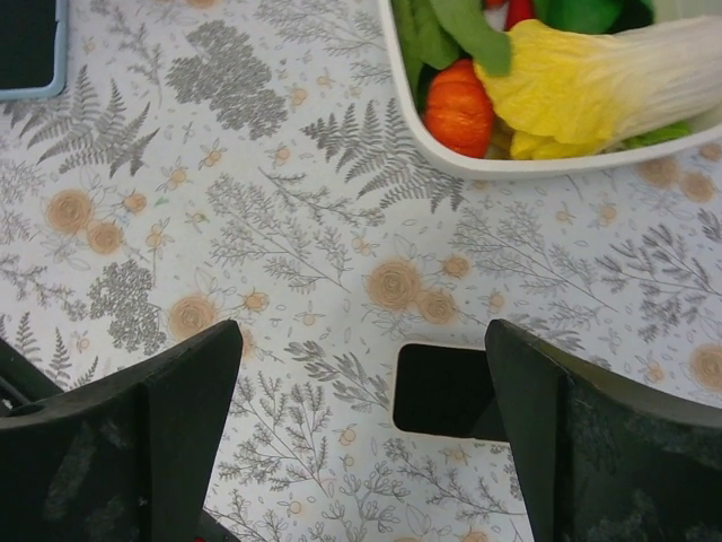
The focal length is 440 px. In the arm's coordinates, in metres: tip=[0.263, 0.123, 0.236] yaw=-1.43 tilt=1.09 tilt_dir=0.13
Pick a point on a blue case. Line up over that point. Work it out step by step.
Blue case: pixel (53, 89)
Where the gripper would land: (358, 358)
Gap right in the picture ≈ -0.274 m
Gap up in the picture ≈ 0.237 m
Picture right, in the arm's axes = (cos(yaw), sin(yaw)) = (cos(-1.43), sin(-1.43)) = (0.140, -0.990)
Picture up, in the arm's axes = (-sin(yaw), cos(yaw)) = (0.990, 0.140)
Move = gap right × picture right + gap up × picture up = -0.274 × (0.140, -0.990) + 0.237 × (0.990, 0.140) = (0.196, 0.304) m
New position = tip + move = (0.263, 0.123) + (0.196, 0.304) = (0.459, 0.427) m
Length of the move = √(0.196² + 0.304²) = 0.362 m
Lined up to begin with (within 0.02 m)? 0.362 ≥ 0.02, so no
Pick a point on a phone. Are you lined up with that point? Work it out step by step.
Phone: pixel (445, 395)
Where the gripper would land: (358, 358)
Gap right in the picture ≈ 0.068 m
Gap up in the picture ≈ -0.030 m
Picture right, in the arm's axes = (cos(yaw), sin(yaw)) = (cos(-1.43), sin(-1.43)) = (0.140, -0.990)
Picture up, in the arm's axes = (-sin(yaw), cos(yaw)) = (0.990, 0.140)
Move = gap right × picture right + gap up × picture up = 0.068 × (0.140, -0.990) + (-0.030) × (0.990, 0.140) = (-0.020, -0.072) m
New position = tip + move = (0.263, 0.123) + (-0.020, -0.072) = (0.243, 0.051) m
Length of the move = √((-0.020)² + (-0.072)²) = 0.075 m
Lined up (within 0.02 m)? 0.075 ≥ 0.02, so no
